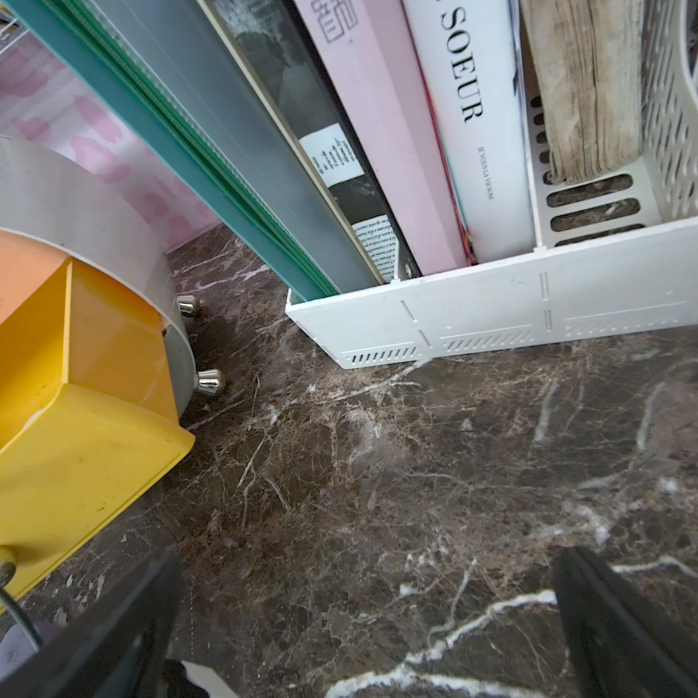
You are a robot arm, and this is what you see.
The fingertips would draw level with the file rack at x=654, y=277 after a forward move of 138 millimetres.
The lateral offset of the file rack at x=654, y=277 from the gripper fingertips is 152 millimetres to the right.
On the wrist cam picture, the file rack at x=654, y=277 is away from where the fingers aim, vertically, by 28 millimetres up.
